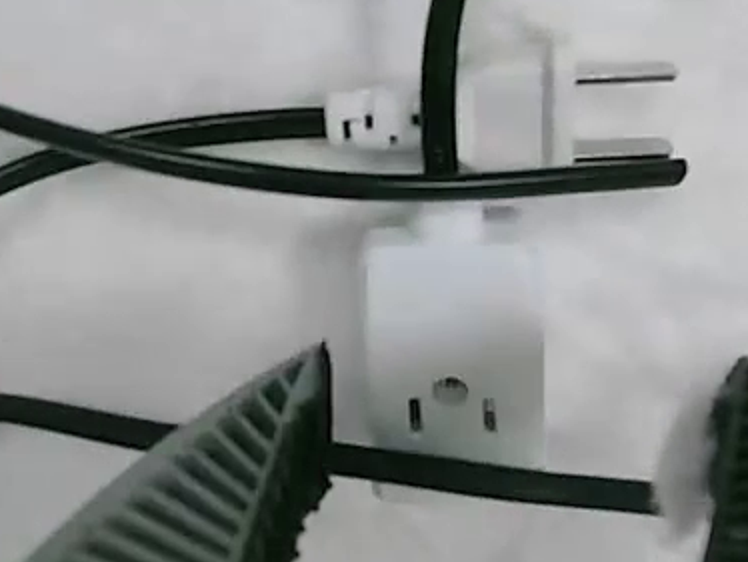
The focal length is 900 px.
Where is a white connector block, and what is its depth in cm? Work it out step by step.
Location: (455, 339)
Endpoints: (364, 339), (542, 335)
Size in pixels = √((542 − 364)² + (339 − 335)²) = 178 px
True size ≈ 2.9 cm
Distance from the camera = focal length × true size ÷ size in pixels = 900 × 2.9 ÷ 178 = 14.7 cm
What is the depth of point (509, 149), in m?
0.14
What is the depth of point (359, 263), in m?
0.16
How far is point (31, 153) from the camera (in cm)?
15.0
